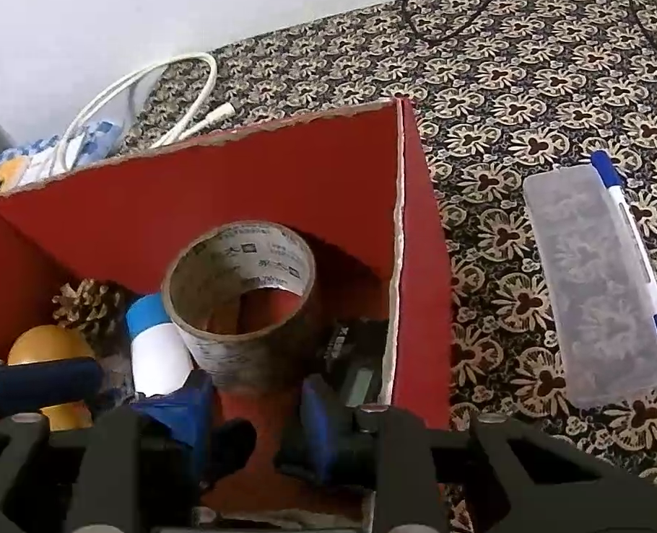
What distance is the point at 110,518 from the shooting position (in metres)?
0.057

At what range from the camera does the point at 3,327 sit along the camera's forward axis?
1.035ft

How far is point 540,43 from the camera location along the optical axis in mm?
424

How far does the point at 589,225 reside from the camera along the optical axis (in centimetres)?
29.0

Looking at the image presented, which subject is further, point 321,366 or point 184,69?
point 184,69

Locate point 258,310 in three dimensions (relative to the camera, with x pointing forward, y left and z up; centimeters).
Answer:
(33.6, 4.4, -2.8)

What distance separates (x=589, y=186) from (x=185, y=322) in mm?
249

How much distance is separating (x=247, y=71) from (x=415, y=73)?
0.663ft

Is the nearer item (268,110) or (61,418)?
(61,418)

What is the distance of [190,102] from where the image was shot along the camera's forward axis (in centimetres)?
56.0

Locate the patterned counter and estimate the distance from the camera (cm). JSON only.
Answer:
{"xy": [619, 71], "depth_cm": 37.1}

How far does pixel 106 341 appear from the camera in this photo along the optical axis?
34.1cm

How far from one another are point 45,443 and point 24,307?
306 millimetres

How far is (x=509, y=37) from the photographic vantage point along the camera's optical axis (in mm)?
447

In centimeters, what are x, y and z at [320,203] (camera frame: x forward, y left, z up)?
(27.9, 0.4, 3.2)

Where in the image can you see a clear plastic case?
(593,280)

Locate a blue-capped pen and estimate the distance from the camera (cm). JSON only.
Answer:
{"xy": [633, 244], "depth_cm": 26.7}

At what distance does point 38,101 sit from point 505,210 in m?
0.715

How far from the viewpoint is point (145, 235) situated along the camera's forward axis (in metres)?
0.319

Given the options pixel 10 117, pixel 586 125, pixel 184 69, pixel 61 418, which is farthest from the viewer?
pixel 10 117
